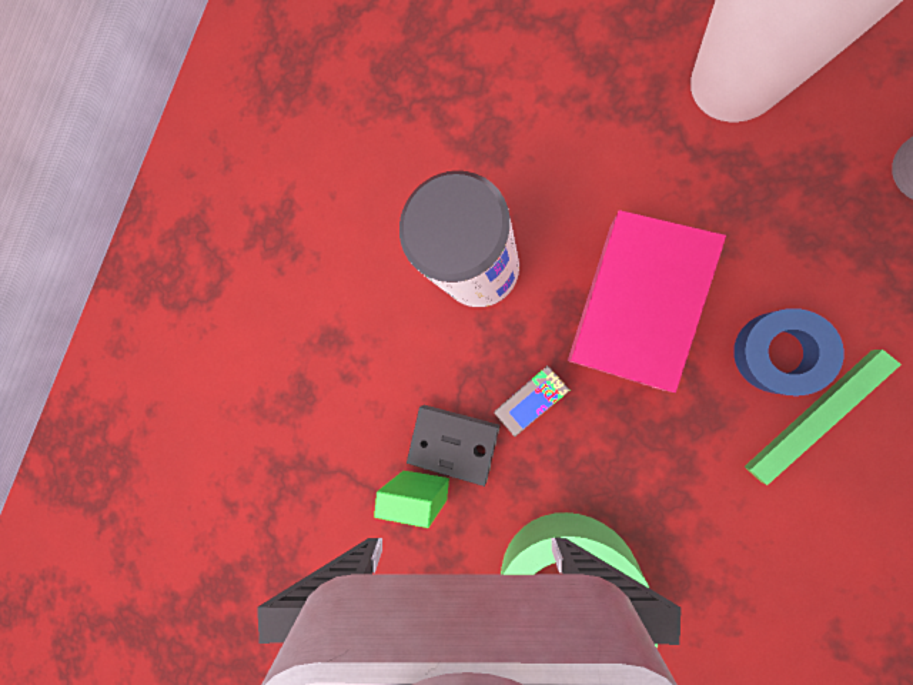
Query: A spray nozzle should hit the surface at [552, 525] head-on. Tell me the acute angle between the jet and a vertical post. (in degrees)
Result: 90
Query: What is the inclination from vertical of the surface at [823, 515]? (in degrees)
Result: 90
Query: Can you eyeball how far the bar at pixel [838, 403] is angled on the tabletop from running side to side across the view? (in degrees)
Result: 45
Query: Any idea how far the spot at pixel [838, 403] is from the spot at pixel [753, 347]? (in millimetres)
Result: 69
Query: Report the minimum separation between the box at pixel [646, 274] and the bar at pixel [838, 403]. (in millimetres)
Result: 81
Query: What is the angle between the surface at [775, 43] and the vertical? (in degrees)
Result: 6
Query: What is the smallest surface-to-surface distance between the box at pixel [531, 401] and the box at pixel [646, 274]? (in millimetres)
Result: 15
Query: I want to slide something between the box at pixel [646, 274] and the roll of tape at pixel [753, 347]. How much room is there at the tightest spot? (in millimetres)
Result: 40
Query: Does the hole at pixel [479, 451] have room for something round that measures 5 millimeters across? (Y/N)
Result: Y
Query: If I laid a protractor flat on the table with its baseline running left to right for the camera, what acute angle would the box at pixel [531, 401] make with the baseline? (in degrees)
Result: 41
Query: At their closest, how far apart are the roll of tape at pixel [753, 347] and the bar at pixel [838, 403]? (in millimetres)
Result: 11
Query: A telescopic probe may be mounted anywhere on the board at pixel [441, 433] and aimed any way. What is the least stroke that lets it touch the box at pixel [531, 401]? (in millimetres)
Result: 6
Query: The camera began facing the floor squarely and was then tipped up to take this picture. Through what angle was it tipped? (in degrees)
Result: 11
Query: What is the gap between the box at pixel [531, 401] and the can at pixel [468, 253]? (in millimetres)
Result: 66
